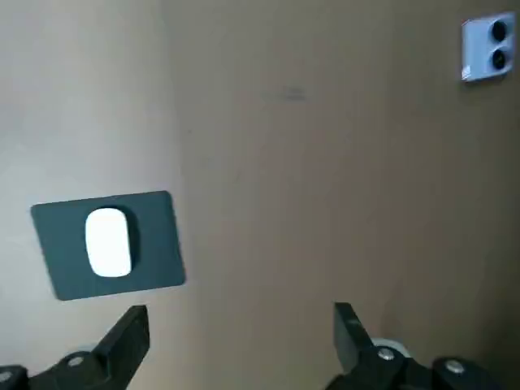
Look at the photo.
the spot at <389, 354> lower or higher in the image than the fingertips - lower
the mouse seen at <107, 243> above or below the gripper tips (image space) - above
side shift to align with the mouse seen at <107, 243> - left by 22.6 centimeters
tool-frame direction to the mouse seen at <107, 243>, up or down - down
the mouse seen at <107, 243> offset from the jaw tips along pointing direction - 31.6 centimeters
